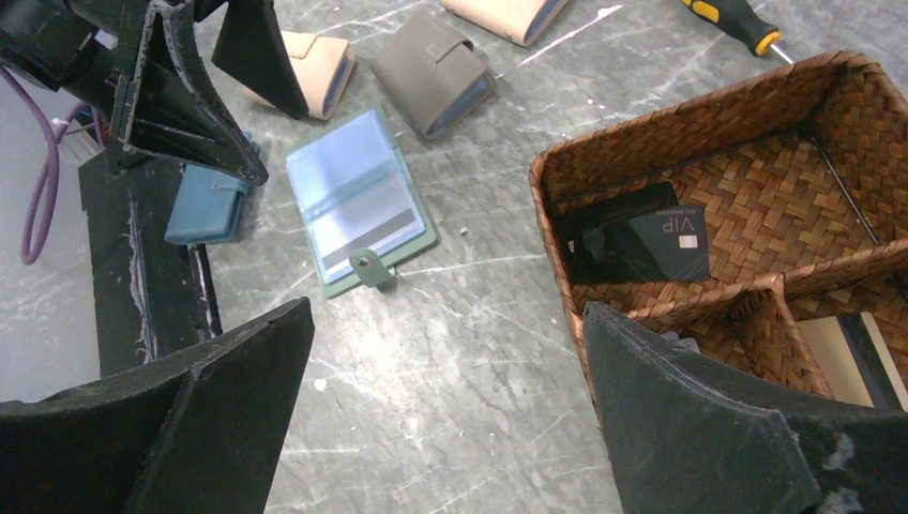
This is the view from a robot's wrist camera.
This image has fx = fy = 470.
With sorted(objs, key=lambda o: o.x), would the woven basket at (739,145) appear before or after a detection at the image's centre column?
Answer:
after
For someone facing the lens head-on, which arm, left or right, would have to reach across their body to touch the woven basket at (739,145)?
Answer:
right
